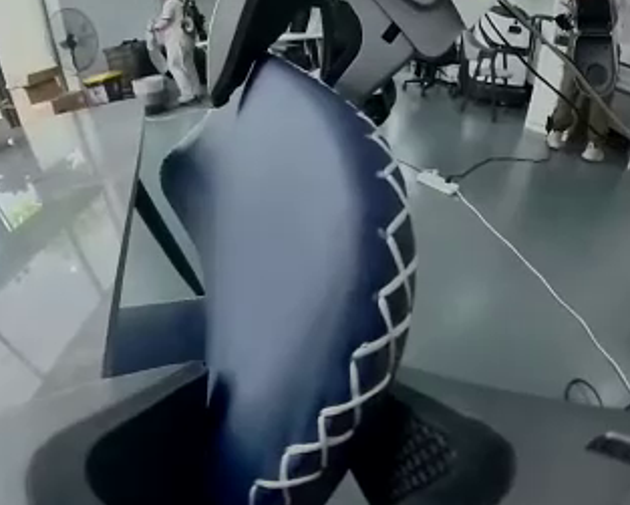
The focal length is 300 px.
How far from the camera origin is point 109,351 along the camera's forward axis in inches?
4.83

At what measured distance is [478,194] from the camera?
160.5 cm

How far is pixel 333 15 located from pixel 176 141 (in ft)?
8.248

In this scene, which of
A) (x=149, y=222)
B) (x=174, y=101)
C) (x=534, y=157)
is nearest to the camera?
(x=149, y=222)

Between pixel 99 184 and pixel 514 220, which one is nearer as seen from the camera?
pixel 99 184

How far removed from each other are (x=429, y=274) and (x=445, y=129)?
169.9cm

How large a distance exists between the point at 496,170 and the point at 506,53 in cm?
176.2

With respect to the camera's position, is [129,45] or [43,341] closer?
[43,341]

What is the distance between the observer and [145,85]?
2.732 meters

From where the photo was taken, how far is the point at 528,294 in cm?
108.8

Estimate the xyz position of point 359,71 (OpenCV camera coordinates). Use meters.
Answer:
(0.026, -0.093, 0.142)

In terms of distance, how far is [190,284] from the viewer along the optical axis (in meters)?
0.929

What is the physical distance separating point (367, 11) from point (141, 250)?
1.393 meters

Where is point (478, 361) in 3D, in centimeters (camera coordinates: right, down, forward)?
(51.3, 34.5, 90.8)

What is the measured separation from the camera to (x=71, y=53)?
7.937 feet

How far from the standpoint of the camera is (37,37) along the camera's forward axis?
2.094 m

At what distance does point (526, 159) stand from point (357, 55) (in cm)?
239.3

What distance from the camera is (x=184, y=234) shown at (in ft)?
4.405

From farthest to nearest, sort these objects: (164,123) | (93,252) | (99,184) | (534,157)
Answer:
(164,123), (534,157), (99,184), (93,252)

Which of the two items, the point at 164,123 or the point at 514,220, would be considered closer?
the point at 514,220

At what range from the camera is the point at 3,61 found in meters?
1.801

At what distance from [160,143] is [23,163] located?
2.284m

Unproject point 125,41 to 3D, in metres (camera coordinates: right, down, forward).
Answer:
(-2.639, -3.010, 3.169)
